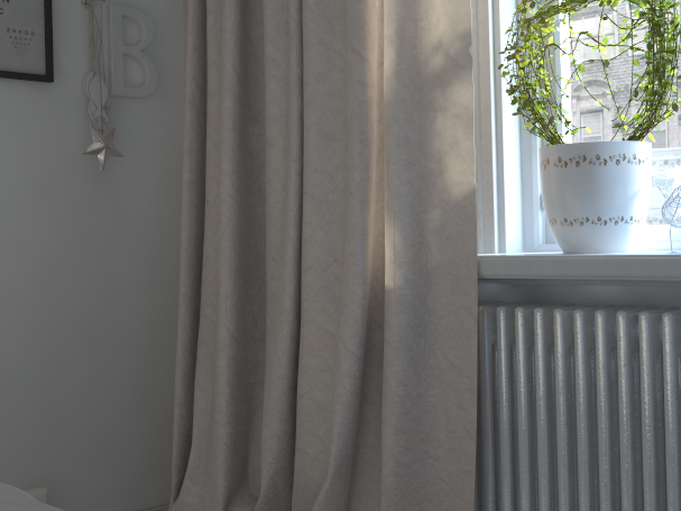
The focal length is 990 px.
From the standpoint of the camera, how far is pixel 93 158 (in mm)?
2564

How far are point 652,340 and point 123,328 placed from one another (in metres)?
1.42

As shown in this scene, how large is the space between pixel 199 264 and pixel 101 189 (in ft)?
1.25

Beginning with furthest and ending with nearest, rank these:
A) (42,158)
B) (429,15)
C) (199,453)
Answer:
(42,158), (199,453), (429,15)

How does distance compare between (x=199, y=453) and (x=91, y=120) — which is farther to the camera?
(x=91, y=120)

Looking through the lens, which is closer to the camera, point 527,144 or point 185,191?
point 527,144

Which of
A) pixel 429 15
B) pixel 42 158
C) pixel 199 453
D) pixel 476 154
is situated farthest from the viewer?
pixel 42 158

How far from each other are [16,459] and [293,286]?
0.84m

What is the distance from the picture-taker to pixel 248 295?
2299mm

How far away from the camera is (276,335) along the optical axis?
218 centimetres

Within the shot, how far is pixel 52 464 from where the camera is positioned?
2478 mm

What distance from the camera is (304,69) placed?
2139 mm

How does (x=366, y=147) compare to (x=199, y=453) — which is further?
(x=199, y=453)

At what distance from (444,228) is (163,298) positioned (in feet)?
3.39

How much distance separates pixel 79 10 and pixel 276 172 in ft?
2.48

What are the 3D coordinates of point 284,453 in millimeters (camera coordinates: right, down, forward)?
(-123, 432, 2190)

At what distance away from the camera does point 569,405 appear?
1897mm

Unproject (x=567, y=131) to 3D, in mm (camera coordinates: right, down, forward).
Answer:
(459, -250, 2013)

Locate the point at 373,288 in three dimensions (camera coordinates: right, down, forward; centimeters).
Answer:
(7, 7, 207)

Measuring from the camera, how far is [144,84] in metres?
2.65

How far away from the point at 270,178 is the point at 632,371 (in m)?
0.89

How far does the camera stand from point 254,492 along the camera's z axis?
2.30 metres

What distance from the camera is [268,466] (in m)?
2.18
